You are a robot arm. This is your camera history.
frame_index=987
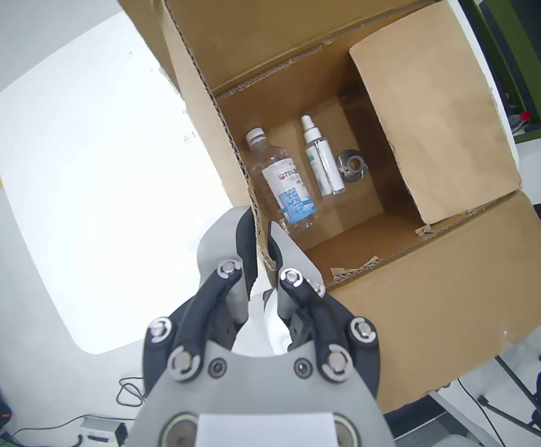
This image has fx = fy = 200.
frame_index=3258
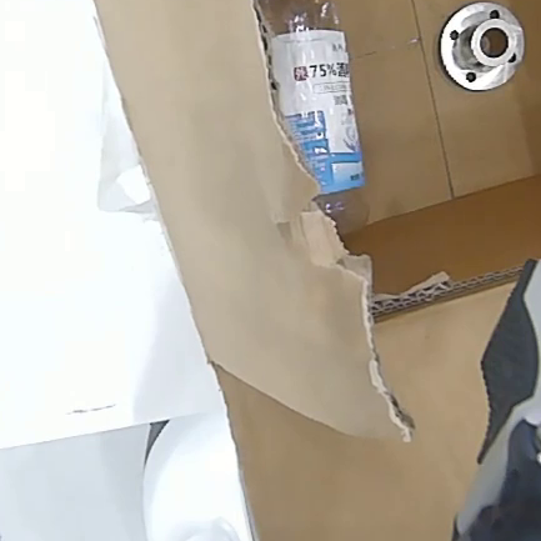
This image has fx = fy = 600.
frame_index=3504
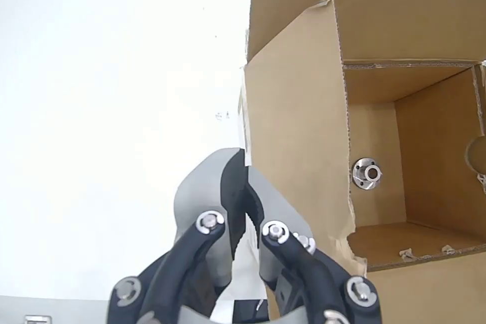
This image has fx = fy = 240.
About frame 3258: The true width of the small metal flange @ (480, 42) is 57 millimeters.
